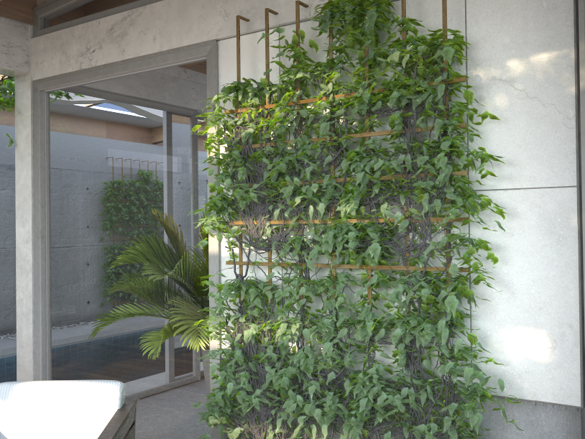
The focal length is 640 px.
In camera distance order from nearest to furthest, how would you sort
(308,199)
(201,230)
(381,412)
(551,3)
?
(551,3) → (381,412) → (308,199) → (201,230)

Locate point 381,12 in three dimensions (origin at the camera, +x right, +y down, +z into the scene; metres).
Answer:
(0.43, -1.00, 3.07)

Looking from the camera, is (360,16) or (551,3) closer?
(551,3)

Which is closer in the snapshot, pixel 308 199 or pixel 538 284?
pixel 538 284

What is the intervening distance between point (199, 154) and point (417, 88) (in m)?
1.58

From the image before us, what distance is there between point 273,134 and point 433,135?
3.12ft

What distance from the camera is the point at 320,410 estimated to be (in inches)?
122

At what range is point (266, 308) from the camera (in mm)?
3398

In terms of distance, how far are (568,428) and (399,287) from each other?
946 mm

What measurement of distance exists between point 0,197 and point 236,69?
670cm

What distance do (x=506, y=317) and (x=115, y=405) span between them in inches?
75.5

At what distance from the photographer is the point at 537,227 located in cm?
282

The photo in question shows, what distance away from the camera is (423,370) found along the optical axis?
2.96 m

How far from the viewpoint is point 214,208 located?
359 cm

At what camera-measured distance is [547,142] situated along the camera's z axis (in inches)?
110

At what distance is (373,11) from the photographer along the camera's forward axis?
3.04 metres

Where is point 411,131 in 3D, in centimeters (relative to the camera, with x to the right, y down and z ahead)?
(56, -41, 299)

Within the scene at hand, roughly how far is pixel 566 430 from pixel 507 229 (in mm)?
925

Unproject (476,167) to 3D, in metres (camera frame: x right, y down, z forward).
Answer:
(0.86, -0.24, 2.97)

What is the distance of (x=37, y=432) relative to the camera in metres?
3.06

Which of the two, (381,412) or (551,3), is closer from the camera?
(551,3)

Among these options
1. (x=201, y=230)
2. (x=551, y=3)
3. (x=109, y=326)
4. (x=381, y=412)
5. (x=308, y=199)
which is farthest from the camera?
(x=109, y=326)

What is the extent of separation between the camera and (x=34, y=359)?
15.7 feet
